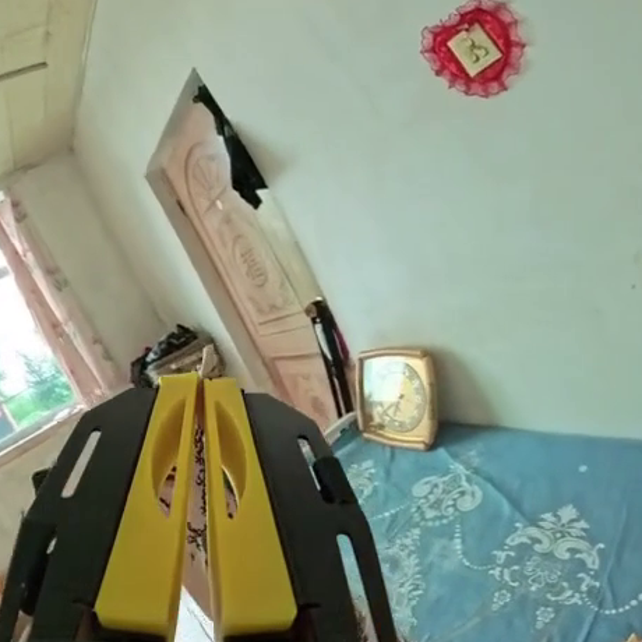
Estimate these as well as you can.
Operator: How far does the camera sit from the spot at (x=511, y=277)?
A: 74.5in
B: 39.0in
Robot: B: 39.0in
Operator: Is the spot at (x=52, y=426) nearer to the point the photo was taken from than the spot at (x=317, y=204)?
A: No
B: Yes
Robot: A: No
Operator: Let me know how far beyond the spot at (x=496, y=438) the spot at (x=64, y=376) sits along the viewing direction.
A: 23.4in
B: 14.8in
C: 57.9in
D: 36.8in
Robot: C: 57.9in
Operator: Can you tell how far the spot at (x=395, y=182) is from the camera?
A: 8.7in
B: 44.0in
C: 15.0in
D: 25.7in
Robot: B: 44.0in
